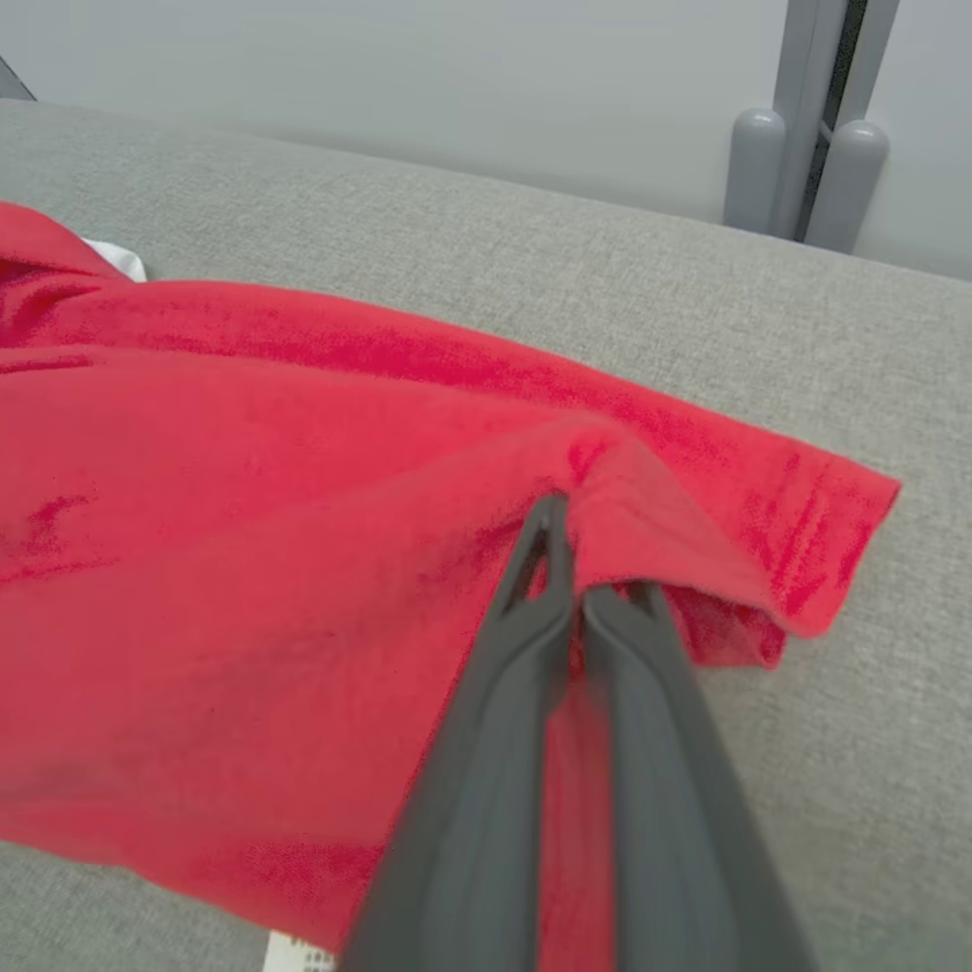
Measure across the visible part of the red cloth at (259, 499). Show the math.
Actual size ≈ 15.7 cm
Endpoints: (135, 870), (327, 296)
Size in pixels = √((327 − 135)² + (870 − 296)²) = 605 px
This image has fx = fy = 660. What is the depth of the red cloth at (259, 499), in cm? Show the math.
Depth = focal length × actual size / size in pixels = 660 × 15.7 / 605 = 17.1 cm
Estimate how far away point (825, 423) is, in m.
0.202
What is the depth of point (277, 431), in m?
0.172
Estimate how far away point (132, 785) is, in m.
0.144
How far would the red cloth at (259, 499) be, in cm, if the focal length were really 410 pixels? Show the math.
Depth = focal length × actual size / size in pixels = 410 × 15.7 / 605 = 10.6 cm
